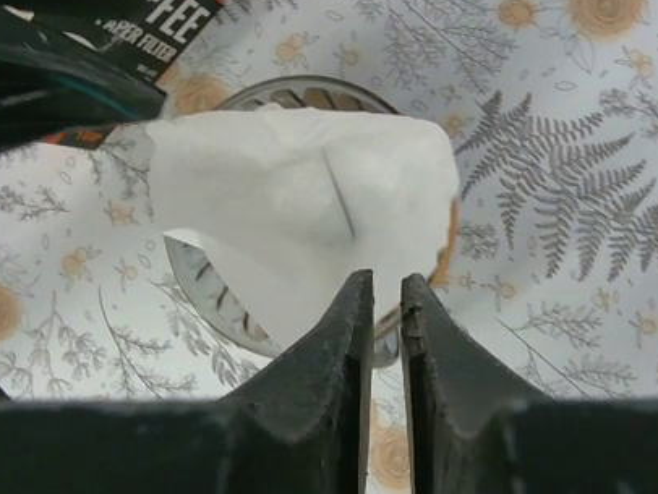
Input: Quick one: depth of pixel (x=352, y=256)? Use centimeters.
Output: Depth: 21.4 cm.
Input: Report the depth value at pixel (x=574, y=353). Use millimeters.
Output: Looks like 382 mm.
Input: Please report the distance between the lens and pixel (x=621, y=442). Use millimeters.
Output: 32 mm, roughly.
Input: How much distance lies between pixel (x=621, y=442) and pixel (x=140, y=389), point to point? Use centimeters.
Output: About 43.9 cm apart.
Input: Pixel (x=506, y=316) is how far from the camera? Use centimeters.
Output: Estimated at 39.0 cm.
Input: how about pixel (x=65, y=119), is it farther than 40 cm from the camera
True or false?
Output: false
